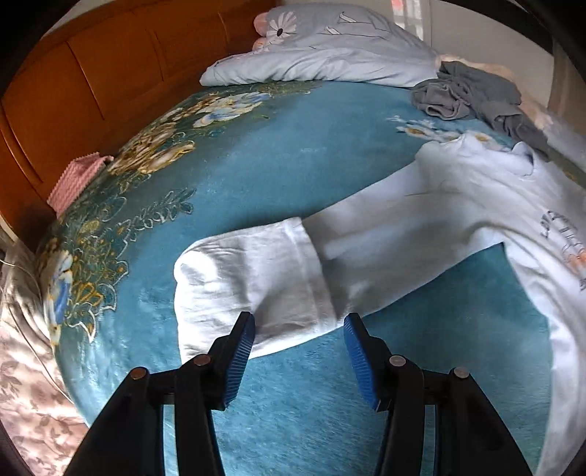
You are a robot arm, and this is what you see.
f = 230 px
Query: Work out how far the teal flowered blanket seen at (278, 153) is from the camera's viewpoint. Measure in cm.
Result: 25.1 cm
